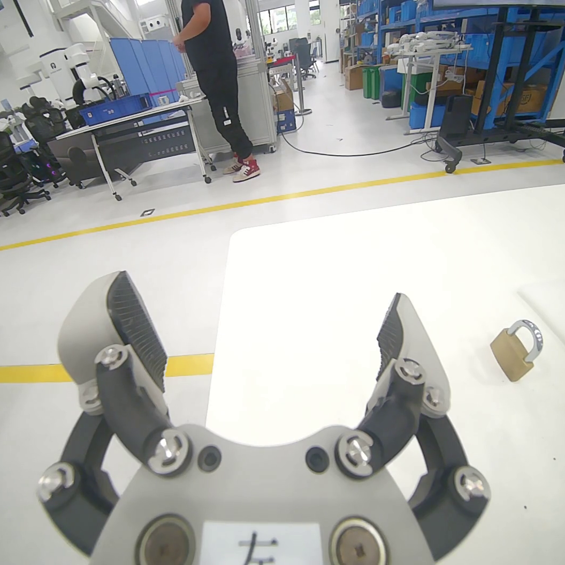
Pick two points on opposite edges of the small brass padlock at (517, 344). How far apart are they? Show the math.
Actual size: about 4.3 cm
Endpoints: (507, 328), (532, 368)
Size in the image = sqrt((532 - 507)^2 + (368 - 328)^2) = 47 px
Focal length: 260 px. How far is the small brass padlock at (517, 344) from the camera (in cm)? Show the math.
Distance from the camera = focal length * actual size / size in the image = 260 * 4.3 / 47 = 23.8 cm
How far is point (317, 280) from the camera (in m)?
0.390
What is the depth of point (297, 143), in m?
3.121
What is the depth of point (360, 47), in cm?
499.7
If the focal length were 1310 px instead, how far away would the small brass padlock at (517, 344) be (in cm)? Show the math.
Distance from the camera = focal length * actual size / size in the image = 1310 * 4.3 / 47 = 119.9 cm
